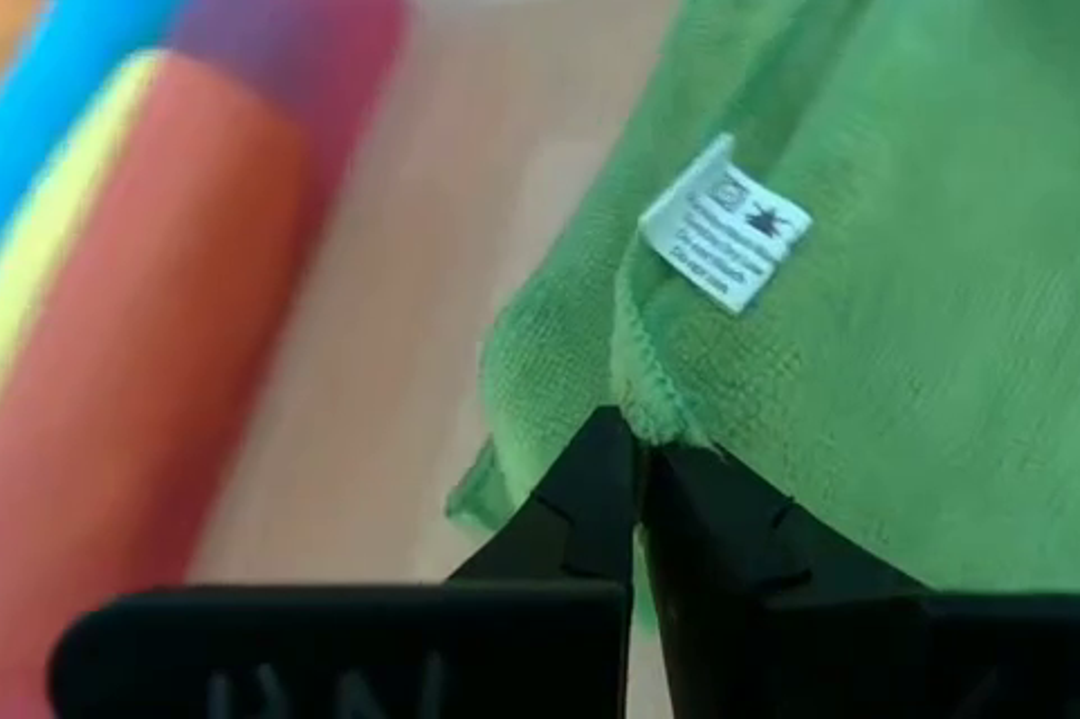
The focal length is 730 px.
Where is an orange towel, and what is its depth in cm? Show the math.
Pixel: (79, 504)
Endpoints: (15, 376), (218, 477)
Span in pixels = sqrt((218 - 15)^2 + (477 - 376)^2) = 227 px
True span ≈ 5.5 cm
Depth = focal length * true span / span in pixels = 730 * 5.5 / 227 = 17.7 cm
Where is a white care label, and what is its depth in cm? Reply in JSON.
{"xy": [724, 225], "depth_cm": 15.4}
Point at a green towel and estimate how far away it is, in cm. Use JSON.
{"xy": [993, 374], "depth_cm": 14.1}
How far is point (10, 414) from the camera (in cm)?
15.7
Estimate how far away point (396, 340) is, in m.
0.201
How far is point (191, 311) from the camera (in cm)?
18.3
